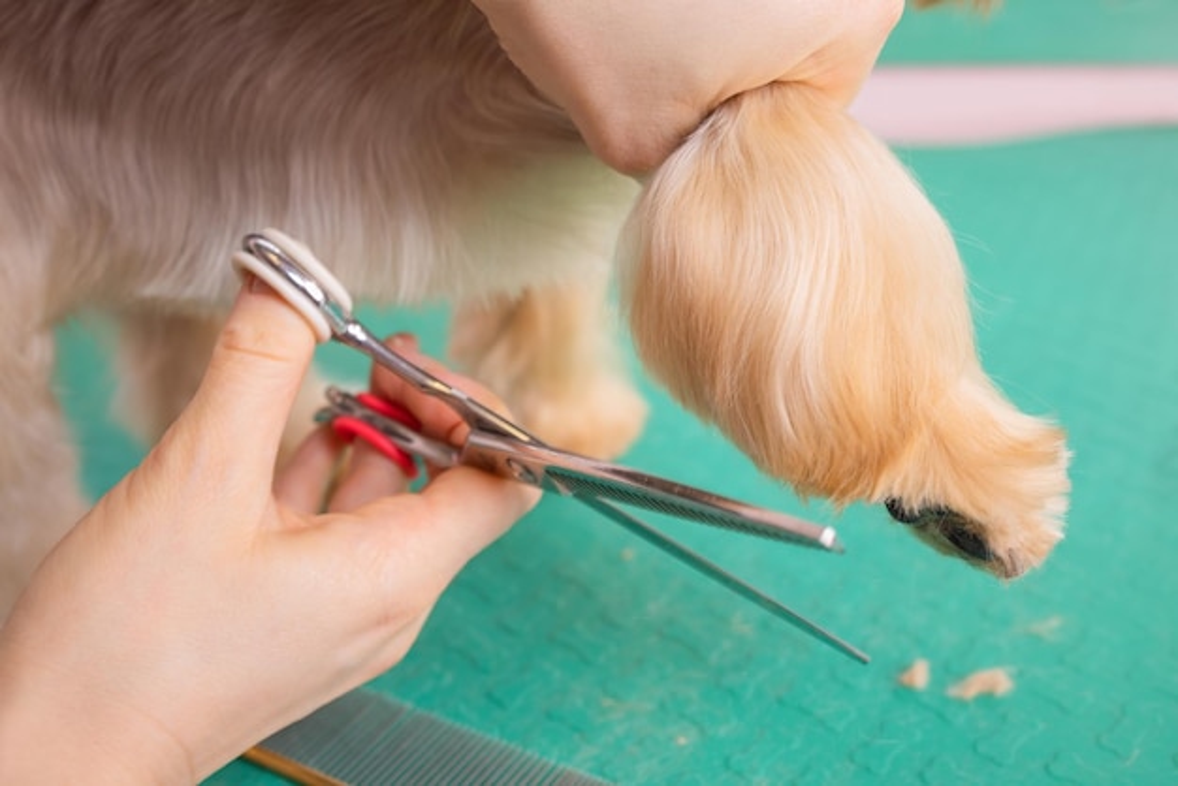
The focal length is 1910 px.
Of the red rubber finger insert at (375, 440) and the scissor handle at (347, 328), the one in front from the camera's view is the scissor handle.
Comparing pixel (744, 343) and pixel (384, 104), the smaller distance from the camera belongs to pixel (744, 343).
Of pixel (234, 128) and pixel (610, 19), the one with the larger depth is pixel (234, 128).
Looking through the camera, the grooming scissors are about 18.3 in away.
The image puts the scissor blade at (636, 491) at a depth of 17.4 in.
